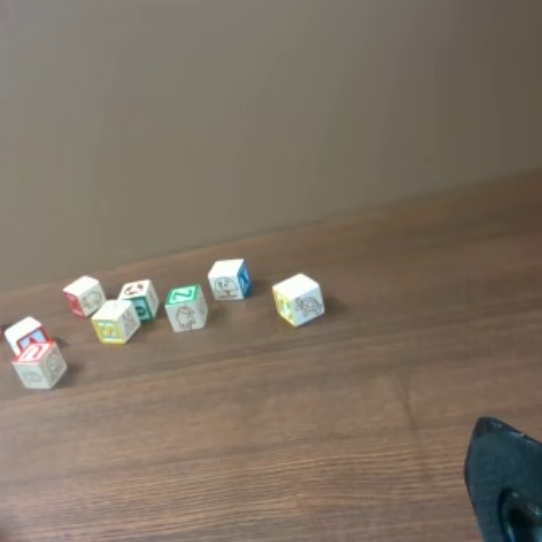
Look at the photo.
Suppose the pale wooden cube located at x=116, y=323 gets bumped leftward in the photo. Does that move it toward the centre?
=> No
Quick one: tapping the pale wooden cube located at x=116, y=323 to move it farther from the small pale cube located at x=296, y=292. left or right side, as seen in the image?
=> Right
